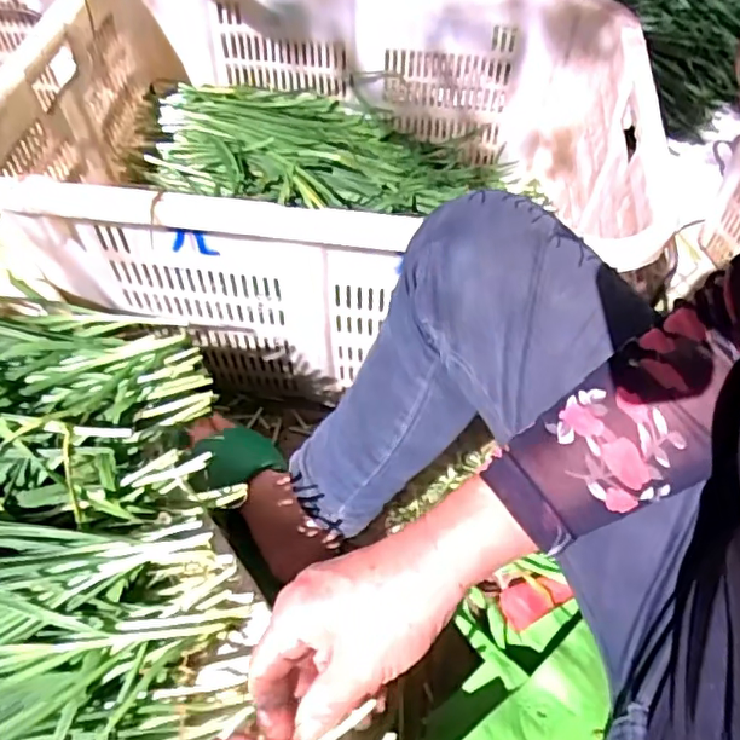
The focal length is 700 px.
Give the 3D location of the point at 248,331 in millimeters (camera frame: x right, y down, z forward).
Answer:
(-129, -42, 756)

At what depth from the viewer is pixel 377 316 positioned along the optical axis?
2.343ft

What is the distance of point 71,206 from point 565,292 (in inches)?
16.74

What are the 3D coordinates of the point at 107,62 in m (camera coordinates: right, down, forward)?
(-0.316, -0.372, 0.840)

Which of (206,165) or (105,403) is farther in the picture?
(206,165)

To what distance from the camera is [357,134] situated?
990mm

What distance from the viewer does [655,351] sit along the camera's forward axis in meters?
0.34

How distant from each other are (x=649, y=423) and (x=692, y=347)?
1.69 inches

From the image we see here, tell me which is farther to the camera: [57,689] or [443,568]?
[57,689]

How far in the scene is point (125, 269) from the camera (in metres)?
0.70

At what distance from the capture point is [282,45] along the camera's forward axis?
2.962 ft

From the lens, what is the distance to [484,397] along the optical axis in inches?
19.37

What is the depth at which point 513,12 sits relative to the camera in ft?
2.77

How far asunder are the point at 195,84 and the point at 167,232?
40.1 centimetres

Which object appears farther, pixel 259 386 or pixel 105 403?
pixel 259 386

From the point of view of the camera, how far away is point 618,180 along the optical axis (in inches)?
29.01

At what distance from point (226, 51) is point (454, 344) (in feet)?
2.08

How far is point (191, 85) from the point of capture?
3.058ft

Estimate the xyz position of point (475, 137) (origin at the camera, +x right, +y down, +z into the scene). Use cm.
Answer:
(15.9, -34.7, 101.2)

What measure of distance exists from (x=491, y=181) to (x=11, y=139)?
63.0 centimetres

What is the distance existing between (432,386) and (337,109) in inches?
23.17

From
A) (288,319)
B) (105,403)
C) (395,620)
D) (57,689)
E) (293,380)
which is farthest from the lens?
(293,380)

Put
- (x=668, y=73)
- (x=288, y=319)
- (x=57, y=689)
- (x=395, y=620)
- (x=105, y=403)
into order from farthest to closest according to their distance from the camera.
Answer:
1. (x=668, y=73)
2. (x=288, y=319)
3. (x=105, y=403)
4. (x=57, y=689)
5. (x=395, y=620)
